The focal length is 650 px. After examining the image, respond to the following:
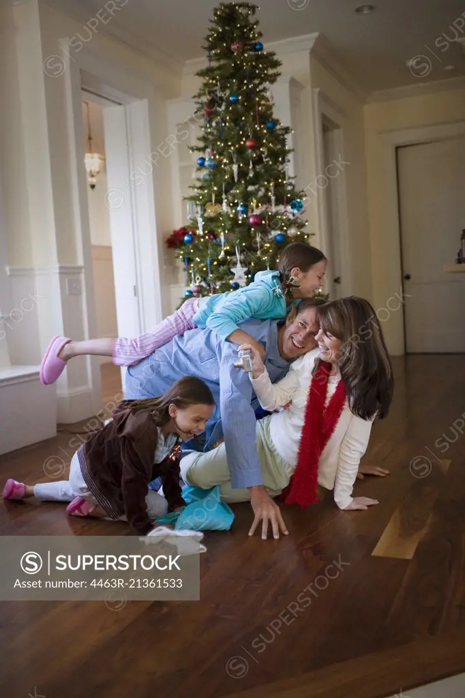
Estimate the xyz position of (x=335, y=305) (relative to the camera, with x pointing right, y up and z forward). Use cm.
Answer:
(35, 15, 221)

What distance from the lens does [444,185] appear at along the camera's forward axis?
689 centimetres

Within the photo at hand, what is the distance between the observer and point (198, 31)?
488 cm

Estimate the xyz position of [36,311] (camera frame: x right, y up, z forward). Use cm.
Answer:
(-126, 24, 418)

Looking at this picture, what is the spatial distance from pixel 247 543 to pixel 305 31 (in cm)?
439

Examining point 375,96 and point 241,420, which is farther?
point 375,96

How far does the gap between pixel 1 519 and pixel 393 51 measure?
5.14 meters

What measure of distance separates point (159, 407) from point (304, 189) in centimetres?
383

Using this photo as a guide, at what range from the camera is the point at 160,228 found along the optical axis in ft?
17.2

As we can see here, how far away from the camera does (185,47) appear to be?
5184 mm

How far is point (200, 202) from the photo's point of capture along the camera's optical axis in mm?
4266

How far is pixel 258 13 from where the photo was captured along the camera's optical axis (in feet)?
15.5

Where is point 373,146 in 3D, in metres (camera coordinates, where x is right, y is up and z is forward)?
(1.55, 2.23, 7.16)

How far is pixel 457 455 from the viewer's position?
3.01 metres

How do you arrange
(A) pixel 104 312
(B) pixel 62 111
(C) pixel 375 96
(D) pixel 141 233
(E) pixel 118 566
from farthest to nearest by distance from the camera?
(A) pixel 104 312 > (C) pixel 375 96 > (D) pixel 141 233 > (B) pixel 62 111 > (E) pixel 118 566

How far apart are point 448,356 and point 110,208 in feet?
12.4

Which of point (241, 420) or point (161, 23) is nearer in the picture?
point (241, 420)

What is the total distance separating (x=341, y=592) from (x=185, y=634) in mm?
436

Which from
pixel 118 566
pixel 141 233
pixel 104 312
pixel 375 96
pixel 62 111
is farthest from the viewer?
pixel 104 312

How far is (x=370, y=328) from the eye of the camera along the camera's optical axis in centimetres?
221

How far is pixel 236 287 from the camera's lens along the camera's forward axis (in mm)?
4098

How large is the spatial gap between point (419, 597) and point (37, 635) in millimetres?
947

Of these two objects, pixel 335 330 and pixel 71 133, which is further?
pixel 71 133
